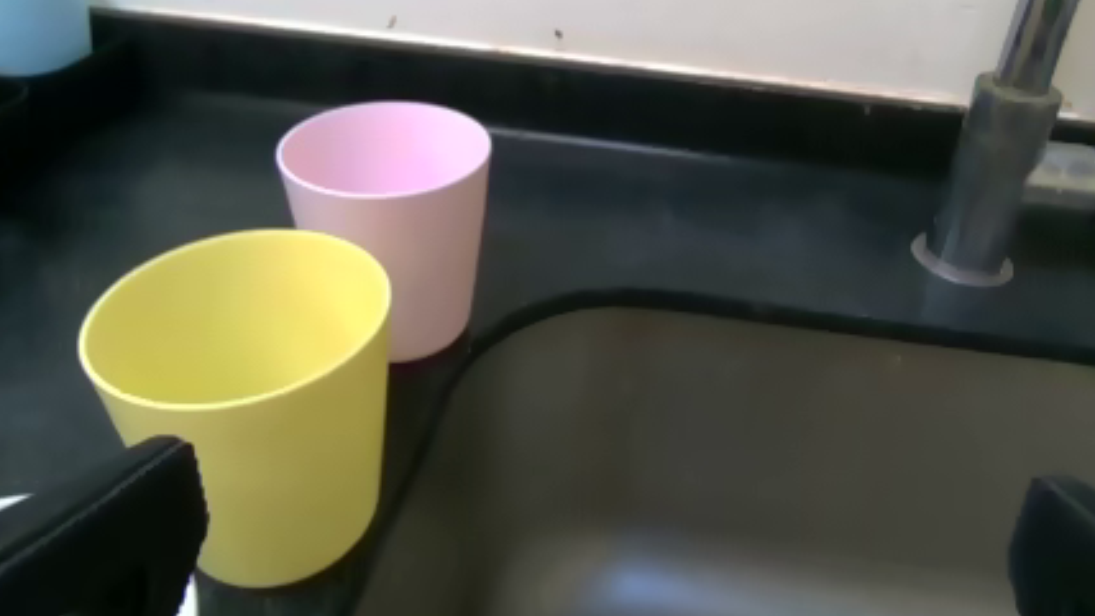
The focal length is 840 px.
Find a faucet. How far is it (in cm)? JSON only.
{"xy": [1016, 169], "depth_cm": 37.0}
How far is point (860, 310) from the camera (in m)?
0.372
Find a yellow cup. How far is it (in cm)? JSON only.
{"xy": [234, 343], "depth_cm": 25.7}
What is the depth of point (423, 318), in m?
0.314
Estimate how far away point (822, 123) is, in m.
0.471
